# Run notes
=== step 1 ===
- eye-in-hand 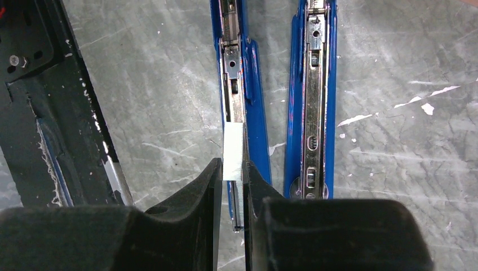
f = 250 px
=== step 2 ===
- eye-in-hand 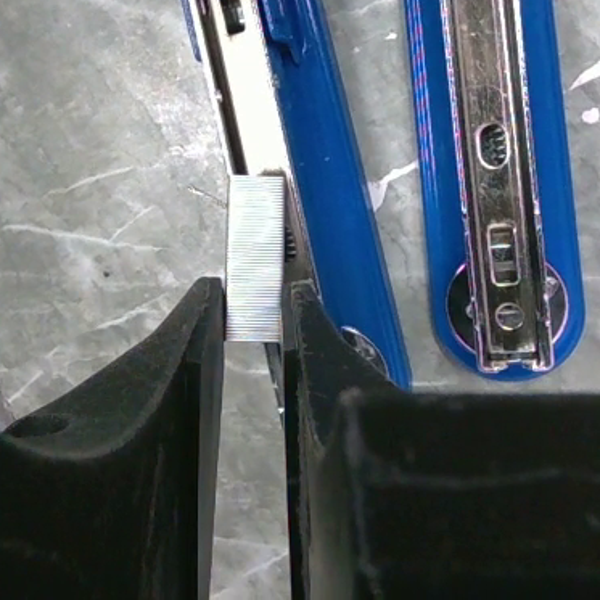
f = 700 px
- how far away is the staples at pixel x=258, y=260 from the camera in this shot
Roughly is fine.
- About 0.14 metres
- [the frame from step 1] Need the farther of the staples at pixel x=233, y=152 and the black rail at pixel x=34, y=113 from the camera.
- The black rail
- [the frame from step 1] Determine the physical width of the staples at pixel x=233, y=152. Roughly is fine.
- About 0.01 metres
